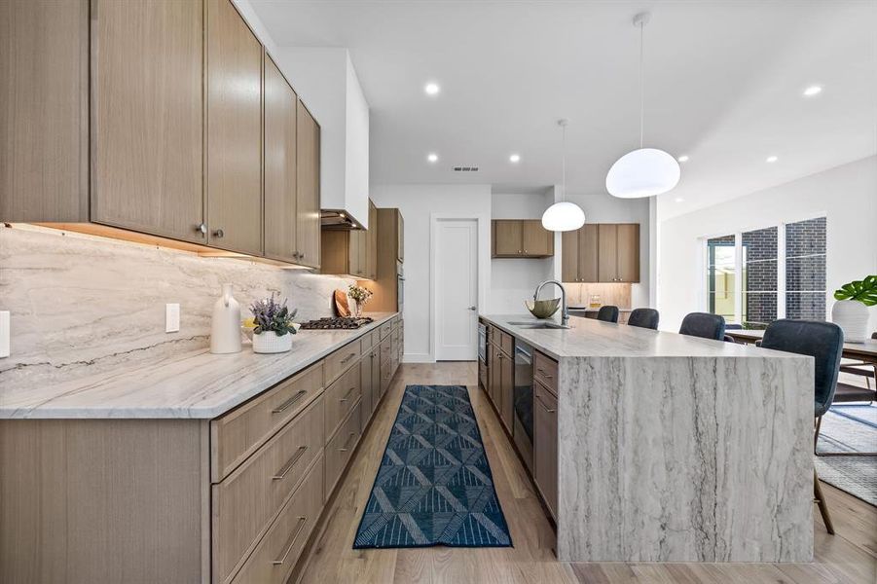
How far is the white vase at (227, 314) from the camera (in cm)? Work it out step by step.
Opposite edges: (225, 283), (225, 354)
Actual size ≈ 31.4 cm
Size in pixels = 354 - 283 = 71 px
Focal length ≈ 370 px
Depth = focal length * actual size / size in pixels = 370 * 31.4 / 71 = 163.6 cm
